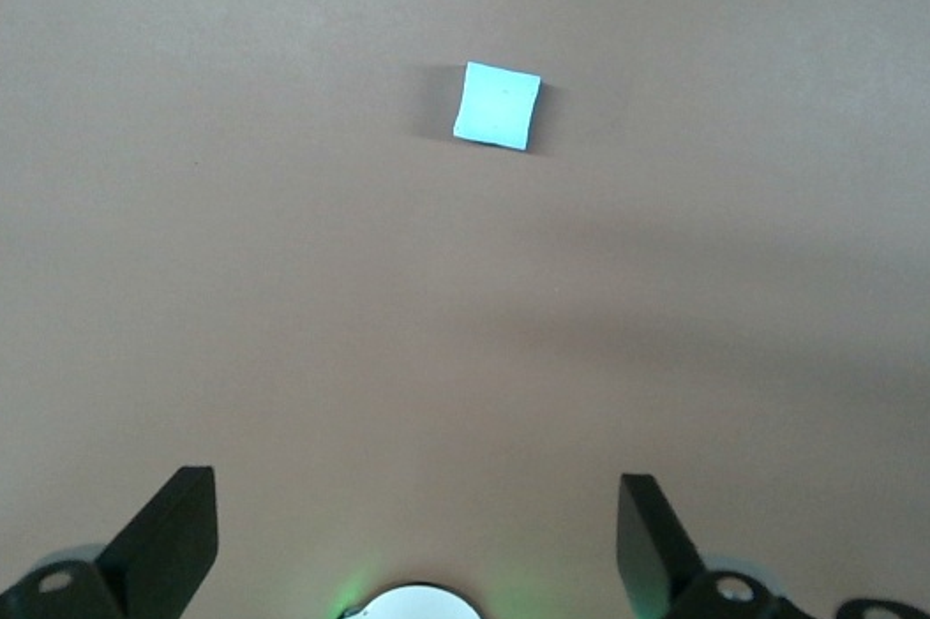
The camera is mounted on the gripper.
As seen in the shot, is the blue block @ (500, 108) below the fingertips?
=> no
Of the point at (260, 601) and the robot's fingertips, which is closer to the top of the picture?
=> the robot's fingertips
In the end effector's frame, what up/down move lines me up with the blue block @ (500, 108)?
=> 0.15 meters up
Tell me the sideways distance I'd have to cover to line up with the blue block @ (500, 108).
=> 0.04 meters to the right
